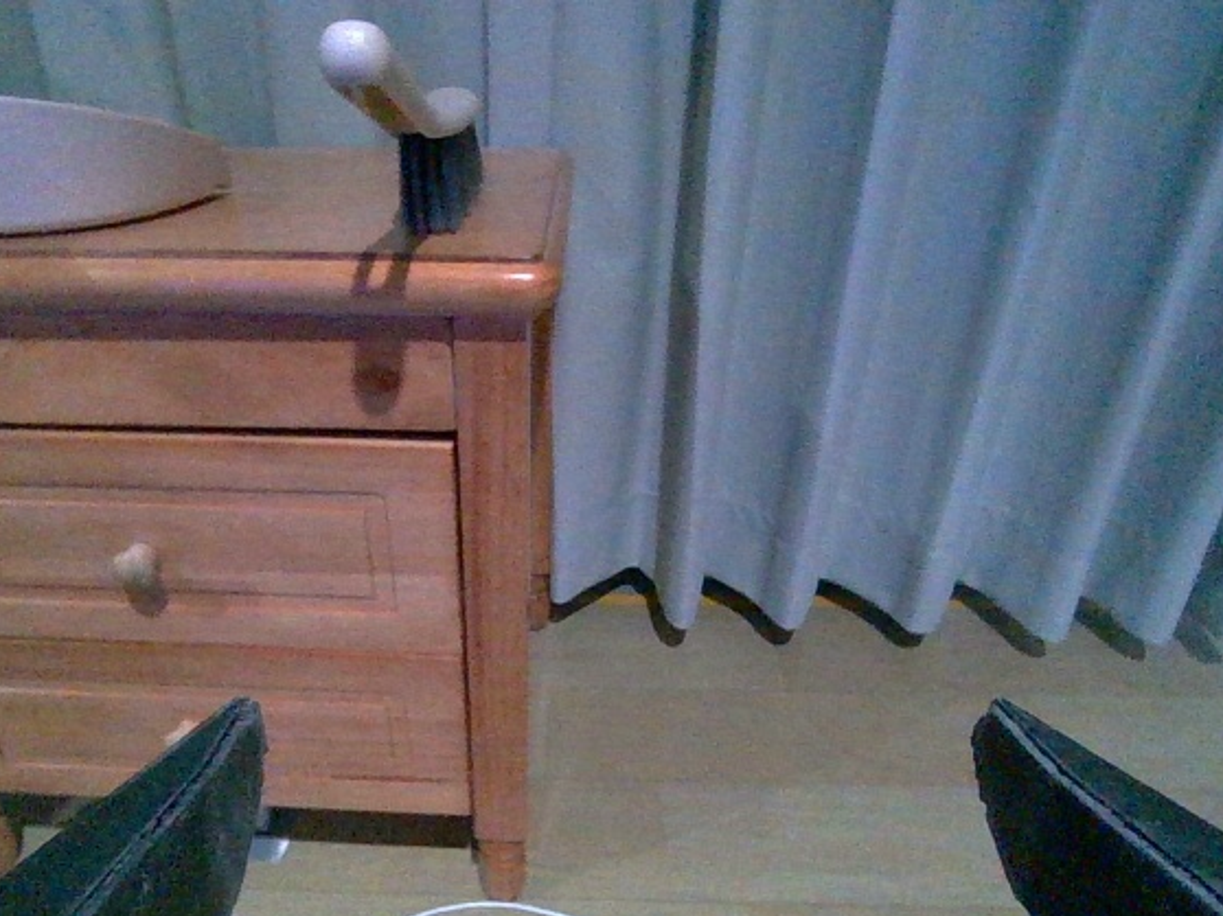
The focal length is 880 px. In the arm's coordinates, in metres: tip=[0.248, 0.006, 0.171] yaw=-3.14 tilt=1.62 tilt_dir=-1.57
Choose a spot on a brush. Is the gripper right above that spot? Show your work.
Brush: at (415, 121)
Where the gripper would land: below the image
Gap right in the image ~ -0.066 m
Gap up in the image ~ 0.373 m
Image right, in the arm's axes = (cos(yaw), sin(yaw)) = (cos(-3.14), sin(-3.14)) = (-1.000, -0.002)
Image up, in the arm's axes = (-sin(yaw), cos(yaw)) = (0.002, -1.000)
Move = gap right * image right + gap up * image up = -0.066 * (-1.000, -0.002) + 0.373 * (0.002, -1.000) = (0.067, -0.373) m
Target = tip + move = (0.248, 0.006) + (0.067, -0.373) = (0.315, -0.367) m
Distance to move = sqrt(0.067**2 + (-0.373)**2) = 0.379 m
Lined up (within 0.02 m)? 0.379 >= 0.02, so no
